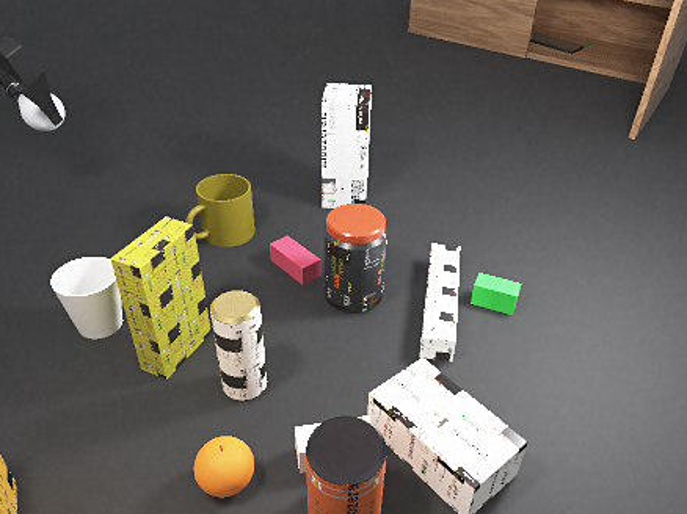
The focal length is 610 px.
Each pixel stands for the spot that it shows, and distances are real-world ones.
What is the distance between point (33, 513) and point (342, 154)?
650 millimetres

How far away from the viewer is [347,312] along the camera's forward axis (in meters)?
0.857

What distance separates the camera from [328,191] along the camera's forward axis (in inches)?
41.37

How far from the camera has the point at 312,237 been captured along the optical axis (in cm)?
100.1

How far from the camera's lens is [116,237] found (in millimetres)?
992

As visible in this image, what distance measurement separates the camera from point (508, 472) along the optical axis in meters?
0.626

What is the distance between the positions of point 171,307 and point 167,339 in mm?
40

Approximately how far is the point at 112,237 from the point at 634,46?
154.9cm

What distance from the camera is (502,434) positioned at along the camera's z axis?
0.624 m

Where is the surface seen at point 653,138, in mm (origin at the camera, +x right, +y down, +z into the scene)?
(682, -260, 1322)

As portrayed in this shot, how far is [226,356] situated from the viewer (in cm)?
68.5

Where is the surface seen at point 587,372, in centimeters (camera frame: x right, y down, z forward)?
(31.6, 15.0, 77.4)

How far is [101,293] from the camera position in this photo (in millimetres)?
764

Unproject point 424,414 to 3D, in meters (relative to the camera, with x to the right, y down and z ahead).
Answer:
(0.086, 0.168, 0.644)

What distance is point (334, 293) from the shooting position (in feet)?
2.756
